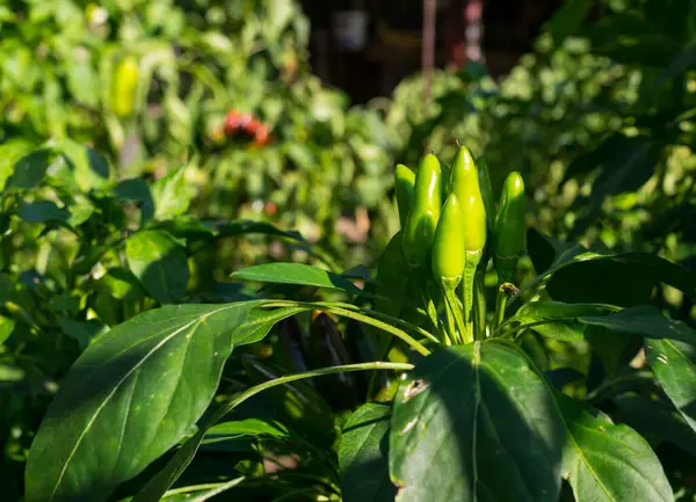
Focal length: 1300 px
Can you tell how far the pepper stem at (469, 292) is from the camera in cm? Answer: 57.7 cm.
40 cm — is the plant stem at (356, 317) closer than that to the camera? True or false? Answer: False.
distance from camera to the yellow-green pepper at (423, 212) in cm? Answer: 56.1 cm.
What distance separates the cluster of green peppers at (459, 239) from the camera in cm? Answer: 54.6 cm.
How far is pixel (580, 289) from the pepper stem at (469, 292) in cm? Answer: 10.3 cm.
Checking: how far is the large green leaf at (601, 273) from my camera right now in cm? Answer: 65.5 cm.
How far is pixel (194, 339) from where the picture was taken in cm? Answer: 53.7 cm.
